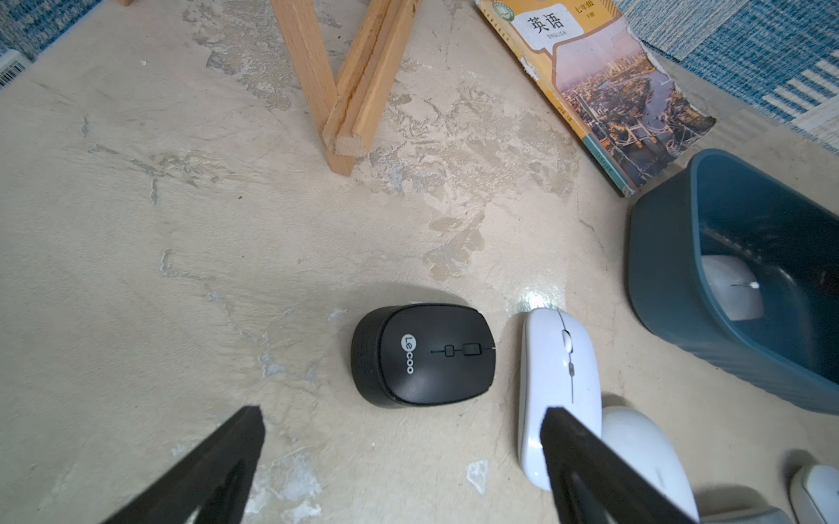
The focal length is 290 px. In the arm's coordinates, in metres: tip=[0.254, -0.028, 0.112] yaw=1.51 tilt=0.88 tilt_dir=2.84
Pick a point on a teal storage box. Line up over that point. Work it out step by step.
Teal storage box: pixel (721, 210)
Where the gripper would land: (366, 401)
Error right in the image ≈ 0.328 m
Error up in the image ≈ 0.151 m
Image right, in the arm's axes = (cos(yaw), sin(yaw)) = (cos(1.51), sin(1.51)) = (0.061, 0.998)
Image up, in the arm's axes = (-sin(yaw), cos(yaw)) = (-0.998, 0.061)
Move = error right × image right + error up × image up = 0.328 × (0.061, 0.998) + 0.151 × (-0.998, 0.061) = (-0.131, 0.337) m
New position = tip + move = (0.254, -0.028) + (-0.131, 0.337) = (0.123, 0.309) m
Length of the move = √((-0.131)² + 0.337²) = 0.362 m
Lined up before the move (within 0.02 m)? 0.362 ≥ 0.02, so no
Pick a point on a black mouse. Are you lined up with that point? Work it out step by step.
Black mouse: pixel (424, 348)
Where the gripper would land: (366, 401)
Error right in the image ≈ 0.029 m
Error up in the image ≈ 0.027 m
Image right, in the arm's axes = (cos(yaw), sin(yaw)) = (cos(1.51), sin(1.51)) = (0.061, 0.998)
Image up, in the arm's axes = (-sin(yaw), cos(yaw)) = (-0.998, 0.061)
Move = error right × image right + error up × image up = 0.029 × (0.061, 0.998) + 0.027 × (-0.998, 0.061) = (-0.025, 0.031) m
New position = tip + move = (0.254, -0.028) + (-0.025, 0.031) = (0.229, 0.003) m
Length of the move = √((-0.025)² + 0.031²) = 0.040 m
Lined up (within 0.02 m)? 0.040 ≥ 0.02, so no
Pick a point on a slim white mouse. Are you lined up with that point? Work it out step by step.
Slim white mouse: pixel (560, 377)
Where the gripper would land: (366, 401)
Error right in the image ≈ 0.127 m
Error up in the image ≈ 0.012 m
Image right, in the arm's axes = (cos(yaw), sin(yaw)) = (cos(1.51), sin(1.51)) = (0.061, 0.998)
Image up, in the arm's axes = (-sin(yaw), cos(yaw)) = (-0.998, 0.061)
Move = error right × image right + error up × image up = 0.127 × (0.061, 0.998) + 0.012 × (-0.998, 0.061) = (-0.004, 0.127) m
New position = tip + move = (0.254, -0.028) + (-0.004, 0.127) = (0.250, 0.099) m
Length of the move = √((-0.004)² + 0.127²) = 0.127 m
Lined up (within 0.02 m)? 0.127 ≥ 0.02, so no
